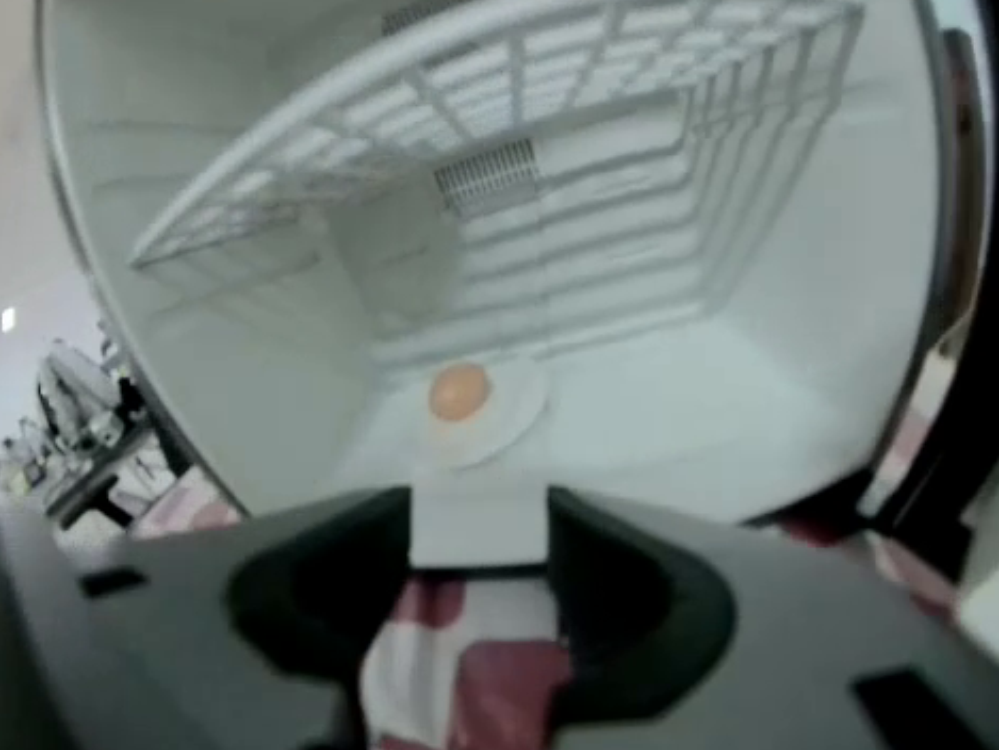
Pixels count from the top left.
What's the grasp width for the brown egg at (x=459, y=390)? Approximately 5.6 centimeters.
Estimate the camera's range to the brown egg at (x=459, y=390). Approximately 26.2 centimeters.
